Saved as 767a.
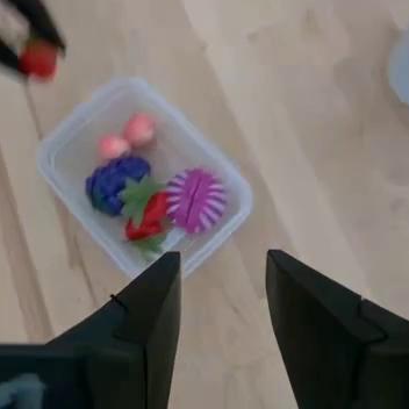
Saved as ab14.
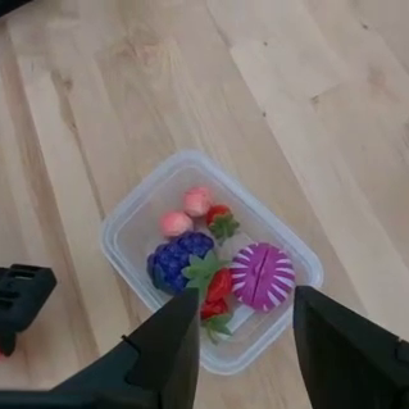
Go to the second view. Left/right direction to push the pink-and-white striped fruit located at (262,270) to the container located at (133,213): left.
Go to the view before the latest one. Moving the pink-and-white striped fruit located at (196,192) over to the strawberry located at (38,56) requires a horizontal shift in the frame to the left.
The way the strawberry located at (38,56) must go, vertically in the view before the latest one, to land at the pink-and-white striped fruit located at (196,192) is down.
